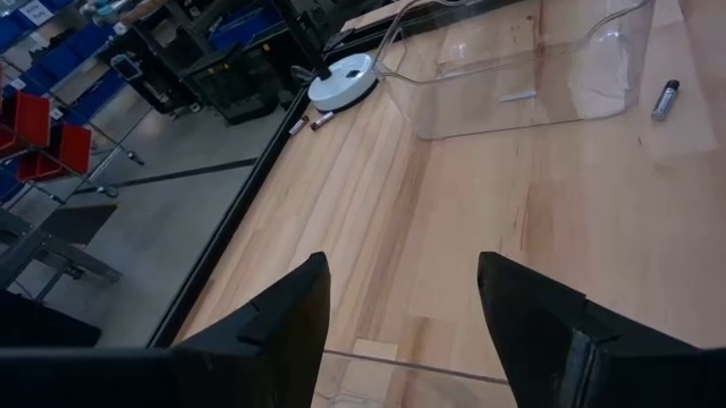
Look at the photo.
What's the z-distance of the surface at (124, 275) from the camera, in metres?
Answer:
2.445 metres
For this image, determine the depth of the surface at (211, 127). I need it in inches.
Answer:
134.7 inches
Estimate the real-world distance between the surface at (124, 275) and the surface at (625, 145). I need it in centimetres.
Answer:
286.3 centimetres
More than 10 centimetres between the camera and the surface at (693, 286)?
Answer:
Yes
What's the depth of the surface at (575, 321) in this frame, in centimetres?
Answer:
6.4 centimetres
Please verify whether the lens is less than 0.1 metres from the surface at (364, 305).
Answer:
No
